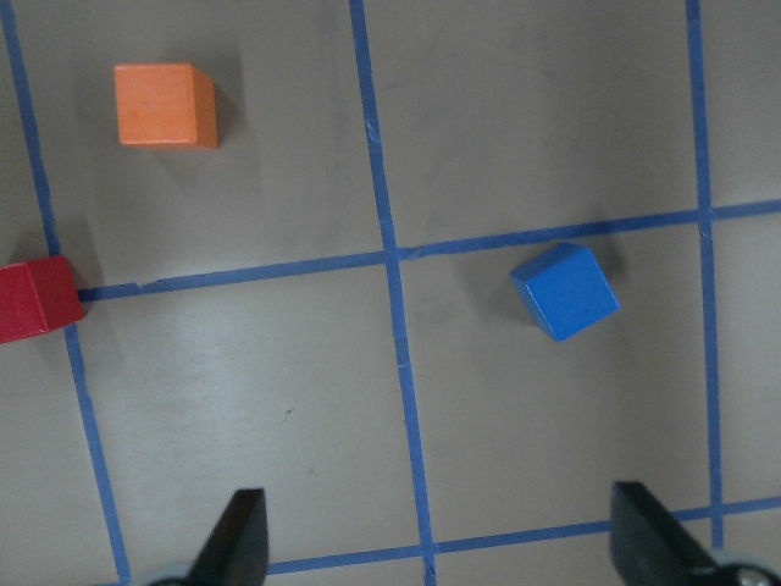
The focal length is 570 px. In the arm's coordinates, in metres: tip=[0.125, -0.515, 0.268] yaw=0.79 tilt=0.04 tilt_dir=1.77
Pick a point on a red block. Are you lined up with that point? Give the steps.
Red block: pixel (39, 298)
Going straight down, the gripper lands at: (402, 339)
Error right in the picture ≈ -0.243 m
Error up in the picture ≈ 0.041 m
Picture right, in the arm's axes = (cos(yaw), sin(yaw)) = (cos(0.79), sin(0.79)) = (0.704, 0.710)
Picture up, in the arm's axes = (-sin(yaw), cos(yaw)) = (-0.710, 0.704)
Move = error right * picture right + error up * picture up = -0.243 * (0.704, 0.710) + 0.041 * (-0.710, 0.704) = (-0.200, -0.144) m
Goal = tip + move = (0.125, -0.515) + (-0.200, -0.144) = (-0.075, -0.659) m
Distance to move = sqrt((-0.200)^2 + (-0.144)^2) = 0.246 m
Lined up (within 0.02 m)? 0.246 >= 0.02, so no
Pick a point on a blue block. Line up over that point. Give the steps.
Blue block: pixel (565, 292)
Going straight down, the gripper lands at: (402, 339)
Error right in the picture ≈ 0.108 m
Error up in the picture ≈ 0.038 m
Picture right, in the arm's axes = (cos(yaw), sin(yaw)) = (cos(0.79), sin(0.79)) = (0.704, 0.710)
Picture up, in the arm's axes = (-sin(yaw), cos(yaw)) = (-0.710, 0.704)
Move = error right * picture right + error up * picture up = 0.108 * (0.704, 0.710) + 0.038 * (-0.710, 0.704) = (0.049, 0.103) m
Goal = tip + move = (0.125, -0.515) + (0.049, 0.103) = (0.174, -0.412) m
Distance to move = sqrt(0.049^2 + 0.103^2) = 0.114 m
Lined up before the move (within 0.02 m)? 0.114 >= 0.02, so no
